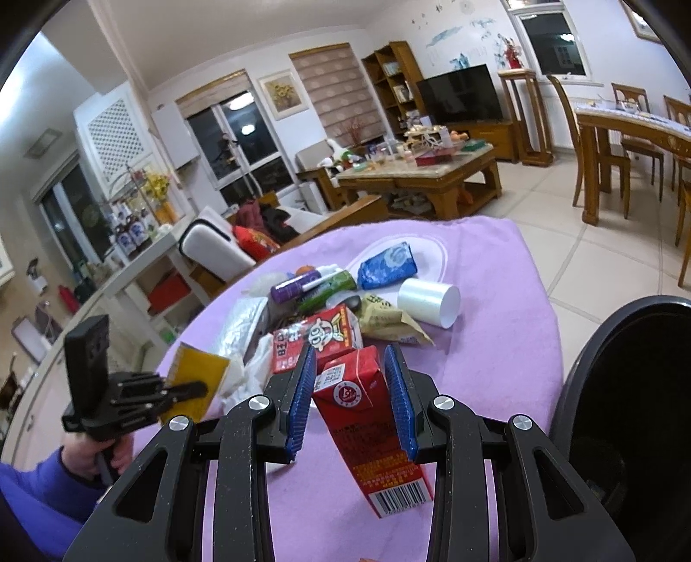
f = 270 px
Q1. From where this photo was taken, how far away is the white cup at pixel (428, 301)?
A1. I'd estimate 25.7 cm.

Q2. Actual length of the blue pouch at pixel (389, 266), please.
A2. Roughly 8.6 cm at its longest.

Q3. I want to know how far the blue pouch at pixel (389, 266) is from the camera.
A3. Roughly 36.0 cm from the viewpoint.

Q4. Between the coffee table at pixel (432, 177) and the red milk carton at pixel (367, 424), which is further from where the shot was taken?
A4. Farther: the coffee table

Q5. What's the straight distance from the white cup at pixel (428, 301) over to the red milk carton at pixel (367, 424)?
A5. ~17.6 cm

